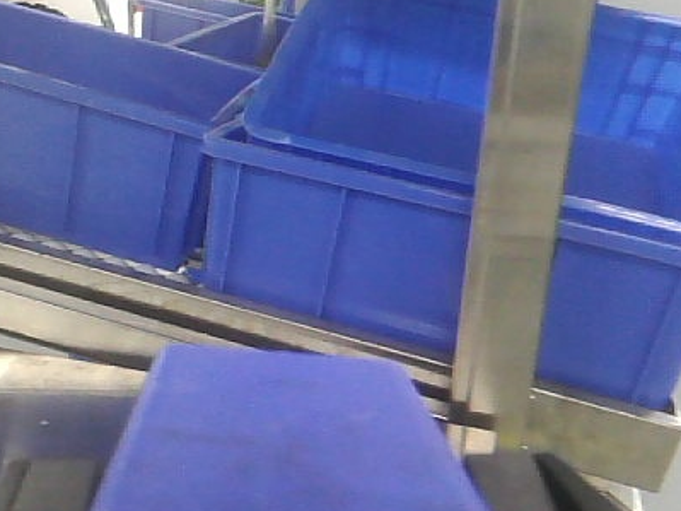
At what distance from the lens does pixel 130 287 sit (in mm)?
779

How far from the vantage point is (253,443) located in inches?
3.65

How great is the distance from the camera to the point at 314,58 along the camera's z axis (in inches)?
35.81

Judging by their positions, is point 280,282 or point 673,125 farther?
point 673,125

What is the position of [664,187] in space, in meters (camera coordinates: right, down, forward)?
(0.345, -0.072, 0.934)

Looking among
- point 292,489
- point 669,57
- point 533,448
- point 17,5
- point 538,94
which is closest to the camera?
point 292,489

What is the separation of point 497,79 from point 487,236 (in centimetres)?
11.6

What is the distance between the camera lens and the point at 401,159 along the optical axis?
722 mm

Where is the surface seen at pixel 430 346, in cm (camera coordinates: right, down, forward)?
(8.1, 8.1, 76.0)

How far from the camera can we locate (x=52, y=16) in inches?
40.27

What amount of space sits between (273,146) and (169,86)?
348 millimetres

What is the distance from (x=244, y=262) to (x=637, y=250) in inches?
13.21

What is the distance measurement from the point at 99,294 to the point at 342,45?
0.401 meters

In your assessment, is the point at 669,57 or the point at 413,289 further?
the point at 669,57

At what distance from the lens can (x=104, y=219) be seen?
845 mm

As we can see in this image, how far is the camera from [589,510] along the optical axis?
0.097 meters

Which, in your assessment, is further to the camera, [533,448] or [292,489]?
[533,448]

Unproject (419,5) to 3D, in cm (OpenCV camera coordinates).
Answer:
(8.5, -27.4, 94.6)

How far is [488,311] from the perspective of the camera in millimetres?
666

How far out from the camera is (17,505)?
93mm

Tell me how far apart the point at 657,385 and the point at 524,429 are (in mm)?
129

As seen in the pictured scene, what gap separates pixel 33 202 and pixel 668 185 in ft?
2.185

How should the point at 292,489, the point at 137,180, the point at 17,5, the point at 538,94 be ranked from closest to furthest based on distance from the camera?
the point at 292,489 < the point at 538,94 < the point at 137,180 < the point at 17,5
